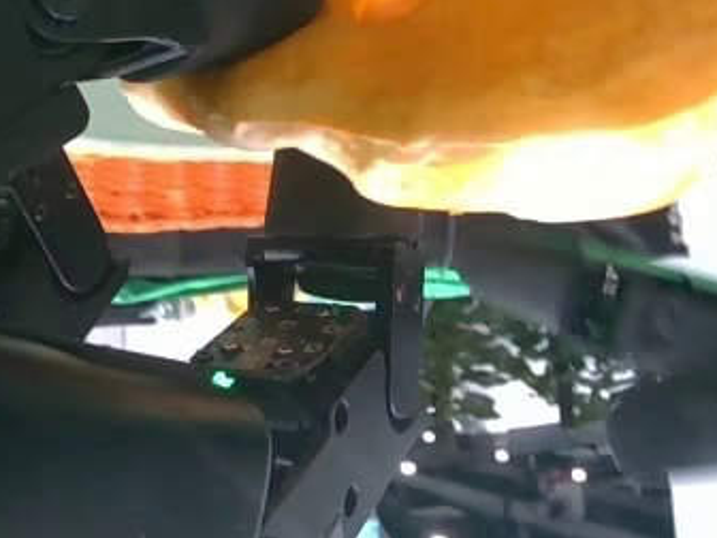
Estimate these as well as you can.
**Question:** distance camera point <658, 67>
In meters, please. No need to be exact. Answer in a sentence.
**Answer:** Point <658, 67> is at a depth of 0.10 meters.

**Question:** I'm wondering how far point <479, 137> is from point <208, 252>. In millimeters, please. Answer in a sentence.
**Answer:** A string stretched from point <208, 252> to point <479, 137> would measure 830 millimeters.

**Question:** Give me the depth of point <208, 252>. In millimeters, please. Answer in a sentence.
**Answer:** The distance from the camera to point <208, 252> is 908 millimeters.

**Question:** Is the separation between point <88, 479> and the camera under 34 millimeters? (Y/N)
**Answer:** N

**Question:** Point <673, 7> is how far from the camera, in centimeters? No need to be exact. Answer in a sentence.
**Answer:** The camera sees point <673, 7> at a depth of 10 centimeters.

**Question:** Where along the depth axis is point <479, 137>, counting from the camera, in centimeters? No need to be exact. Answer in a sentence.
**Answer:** Looking through the camera, point <479, 137> is about 10 centimeters away.

